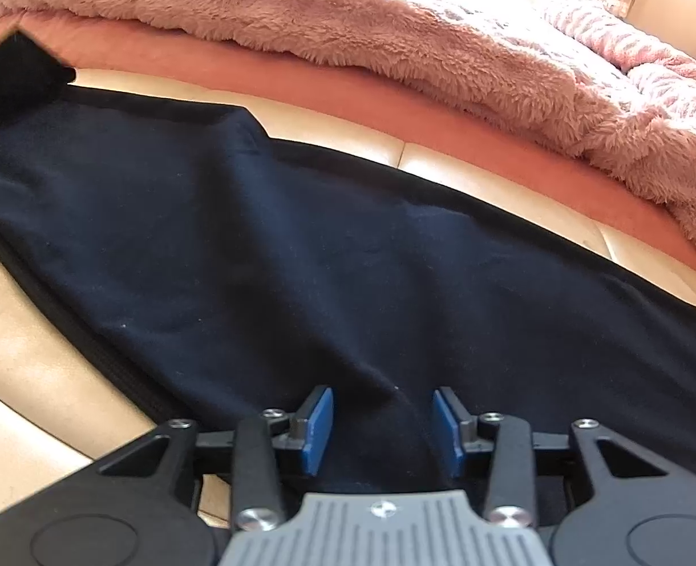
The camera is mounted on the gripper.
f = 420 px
[request] Give the pixel coordinates of the pink fluffy blanket.
[reply] (391, 25)
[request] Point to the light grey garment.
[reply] I don't see any light grey garment in this image.
